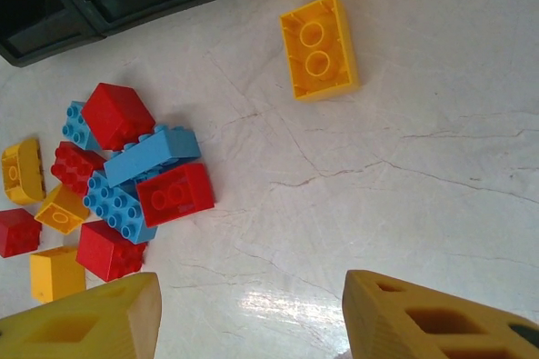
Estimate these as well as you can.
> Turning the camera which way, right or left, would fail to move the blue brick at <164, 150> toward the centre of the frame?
right
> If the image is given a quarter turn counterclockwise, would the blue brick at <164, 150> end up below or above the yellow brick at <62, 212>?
above
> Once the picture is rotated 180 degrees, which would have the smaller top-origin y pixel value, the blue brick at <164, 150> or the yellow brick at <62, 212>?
the yellow brick
